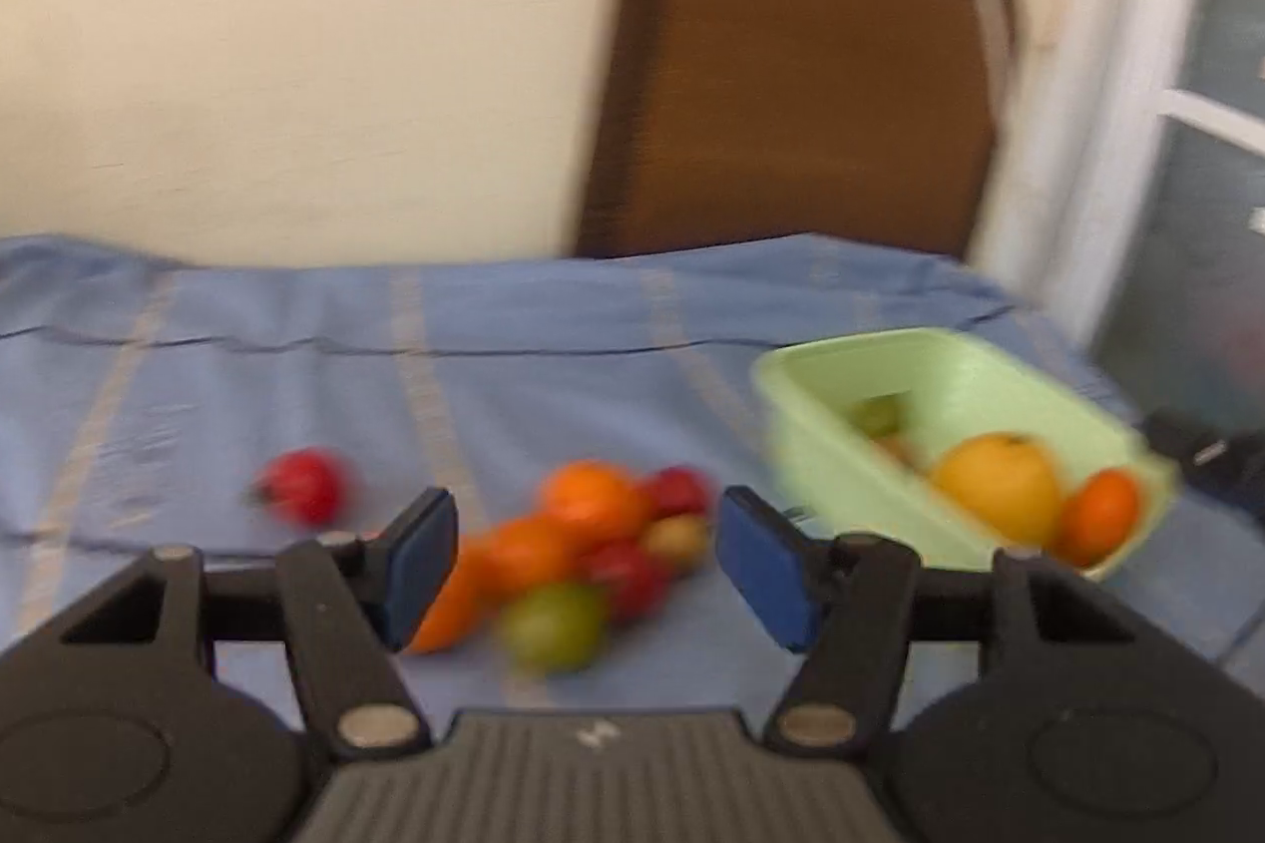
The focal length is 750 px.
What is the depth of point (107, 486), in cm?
23.7
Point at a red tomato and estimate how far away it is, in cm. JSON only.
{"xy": [631, 579], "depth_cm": 23.1}
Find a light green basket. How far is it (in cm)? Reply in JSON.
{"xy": [964, 390], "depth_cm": 38.1}
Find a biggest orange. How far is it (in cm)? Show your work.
Position in the image: (598, 502)
Edges: (556, 470), (637, 537)
Size in the image = sqrt((637 - 556)**2 + (537 - 470)**2) = 105 px
Actual size ~ 3.7 cm
Depth = focal length * actual size / size in the image = 750 * 3.7 / 105 = 26.4 cm
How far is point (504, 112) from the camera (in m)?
0.458
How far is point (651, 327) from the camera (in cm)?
45.4
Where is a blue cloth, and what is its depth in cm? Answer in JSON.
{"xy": [99, 403], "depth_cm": 28.2}
